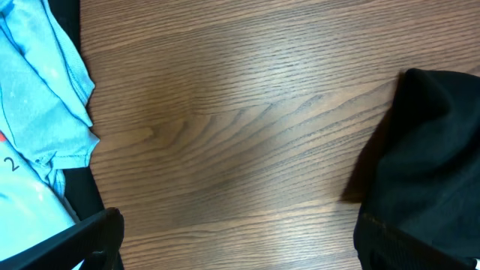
- Along the gripper's pointing direction, would the black fabric at <424, 193> lie beyond a 20 centimeters advance? Return JSON.
- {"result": false}
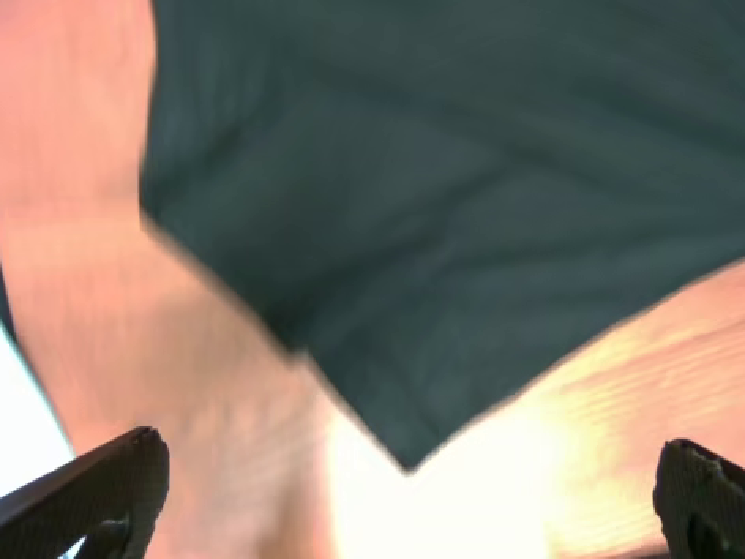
- Along the gripper's pointing direction, would the black fabric at <456, 166> lie beyond a 20 centimeters advance? Return JSON.
- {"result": true}
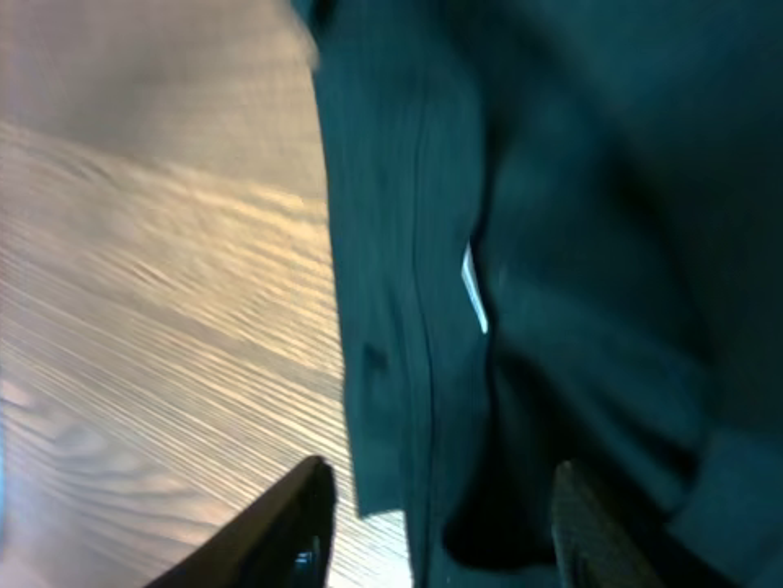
- Along the gripper's pointing direction, would the black garment at <687, 157> lie beyond a 4.4 centimeters advance? Return JSON.
- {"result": true}
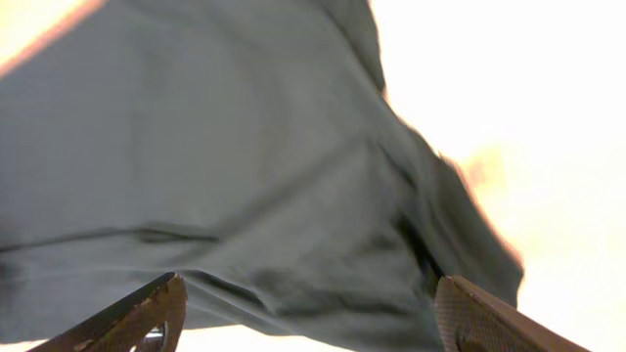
- Along the gripper's pointing direction, would the black garment at <213, 159> lie beyond a 8 centimeters advance? Return JSON.
- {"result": true}
